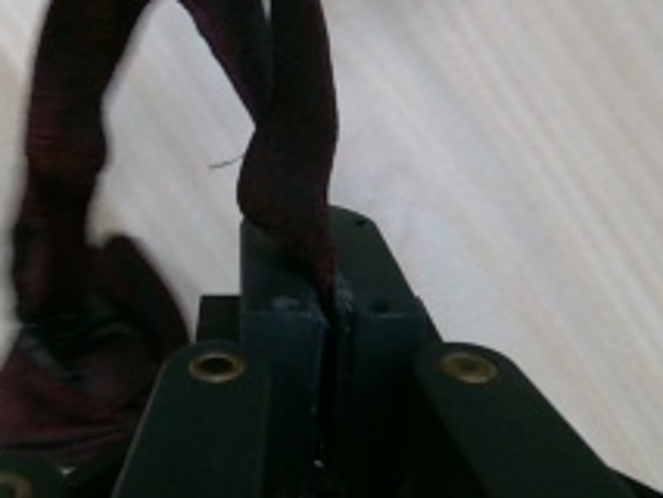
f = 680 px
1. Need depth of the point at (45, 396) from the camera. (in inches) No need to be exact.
6 inches
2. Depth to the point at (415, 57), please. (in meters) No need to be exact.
0.20 meters
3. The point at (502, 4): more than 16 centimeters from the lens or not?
yes
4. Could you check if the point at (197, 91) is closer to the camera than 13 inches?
yes
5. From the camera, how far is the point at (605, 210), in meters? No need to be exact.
0.22 meters
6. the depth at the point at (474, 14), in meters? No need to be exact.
0.20 meters
